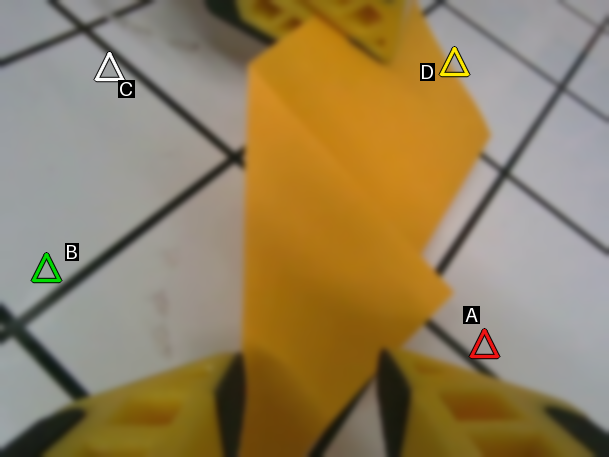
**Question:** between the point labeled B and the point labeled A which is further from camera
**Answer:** The point labeled A.

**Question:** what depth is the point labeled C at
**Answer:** About 6.8 inches.

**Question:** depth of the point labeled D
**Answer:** About 9.1 inches.

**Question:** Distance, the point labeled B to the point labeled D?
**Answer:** About 9.5 inches.

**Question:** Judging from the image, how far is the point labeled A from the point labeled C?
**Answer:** About 8.1 inches.

